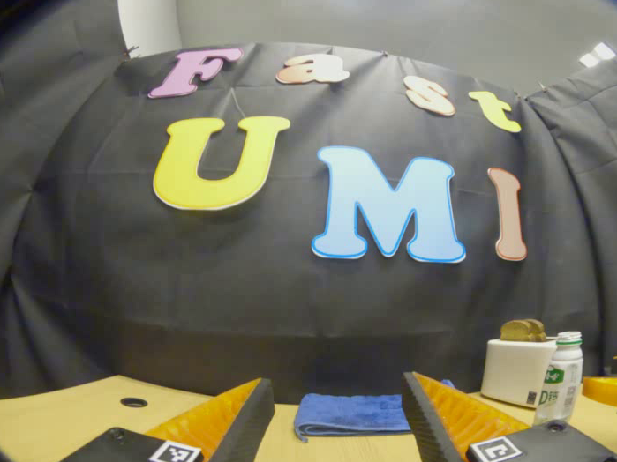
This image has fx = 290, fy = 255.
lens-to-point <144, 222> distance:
60.1 cm
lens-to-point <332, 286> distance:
58.2 cm
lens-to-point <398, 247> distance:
62.2 cm
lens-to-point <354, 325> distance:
55.4 cm
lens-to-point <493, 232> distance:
66.0 cm
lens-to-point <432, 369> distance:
52.7 cm
